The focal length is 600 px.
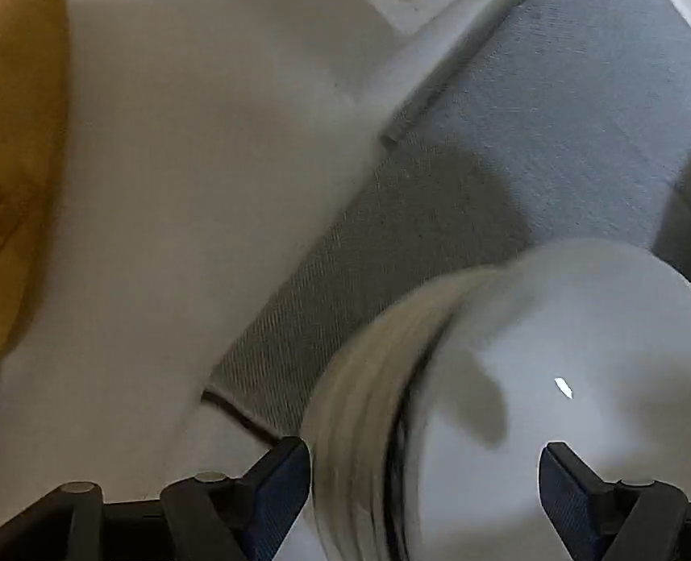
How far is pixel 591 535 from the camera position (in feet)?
0.31

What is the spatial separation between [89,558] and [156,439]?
10.2 cm

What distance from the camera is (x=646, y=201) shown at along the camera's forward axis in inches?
9.97

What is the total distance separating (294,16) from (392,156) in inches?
2.45

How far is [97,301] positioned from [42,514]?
97 millimetres

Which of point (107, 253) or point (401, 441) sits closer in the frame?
point (401, 441)

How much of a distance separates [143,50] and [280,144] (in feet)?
0.19

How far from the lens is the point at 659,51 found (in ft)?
0.88

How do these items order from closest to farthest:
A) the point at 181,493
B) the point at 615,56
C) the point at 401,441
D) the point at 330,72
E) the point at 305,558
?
the point at 181,493 < the point at 401,441 < the point at 305,558 < the point at 330,72 < the point at 615,56

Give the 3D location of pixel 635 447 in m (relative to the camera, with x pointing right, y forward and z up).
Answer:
(0.089, 0.169, -0.052)

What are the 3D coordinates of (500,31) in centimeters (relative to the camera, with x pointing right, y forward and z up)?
(6.0, 22.8, 10.2)

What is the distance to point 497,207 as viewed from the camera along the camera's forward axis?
0.22 metres

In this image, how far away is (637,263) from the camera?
0.512 ft

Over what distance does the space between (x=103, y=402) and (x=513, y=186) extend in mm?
164

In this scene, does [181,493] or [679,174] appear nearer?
[181,493]

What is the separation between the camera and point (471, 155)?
220 millimetres

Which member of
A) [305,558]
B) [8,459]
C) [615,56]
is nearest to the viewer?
[8,459]

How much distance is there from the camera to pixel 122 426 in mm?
170

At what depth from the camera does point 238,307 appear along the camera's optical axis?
188mm

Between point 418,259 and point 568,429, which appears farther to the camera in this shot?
point 418,259

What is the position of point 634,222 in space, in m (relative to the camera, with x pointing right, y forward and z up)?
(0.127, 0.249, 0.027)

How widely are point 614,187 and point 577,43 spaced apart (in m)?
0.07

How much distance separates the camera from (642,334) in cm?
16.5
